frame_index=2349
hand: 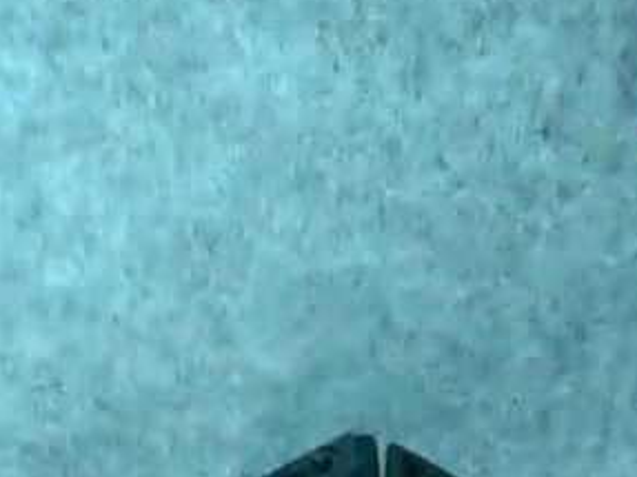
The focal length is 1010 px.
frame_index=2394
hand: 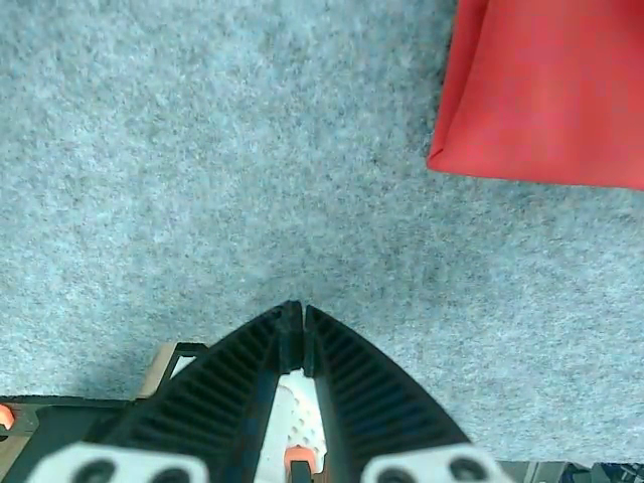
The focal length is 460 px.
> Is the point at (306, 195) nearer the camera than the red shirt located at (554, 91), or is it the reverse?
Should be the red shirt located at (554, 91).
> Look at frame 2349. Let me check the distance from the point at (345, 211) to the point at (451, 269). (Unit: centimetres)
I get 2.4 cm.
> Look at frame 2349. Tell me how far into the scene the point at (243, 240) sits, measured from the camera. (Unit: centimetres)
20.3 cm, roughly.
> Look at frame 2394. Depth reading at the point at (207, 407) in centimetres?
Somewhere near 9.0 cm.
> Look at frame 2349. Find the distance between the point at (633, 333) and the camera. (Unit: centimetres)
Roughly 19.7 cm from the viewpoint.
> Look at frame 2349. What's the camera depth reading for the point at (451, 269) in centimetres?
Its depth is about 19.7 cm.
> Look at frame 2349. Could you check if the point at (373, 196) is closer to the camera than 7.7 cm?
nope
